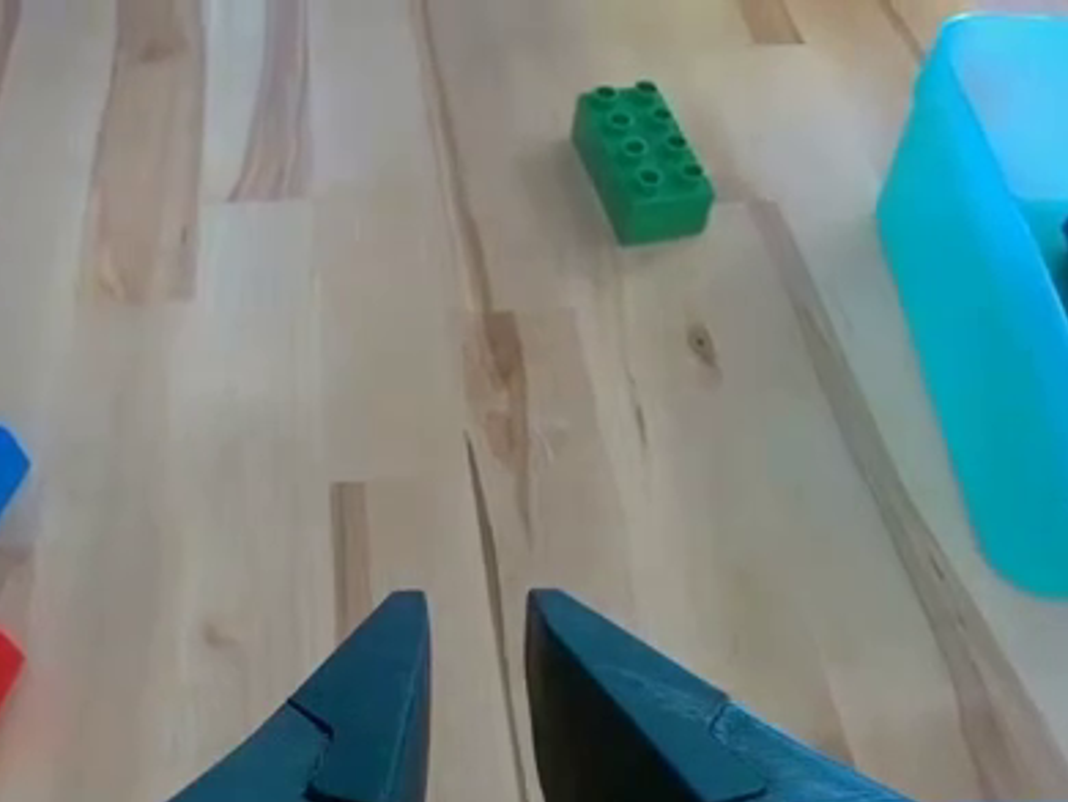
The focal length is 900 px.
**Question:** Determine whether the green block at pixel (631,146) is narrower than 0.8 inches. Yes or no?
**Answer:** no

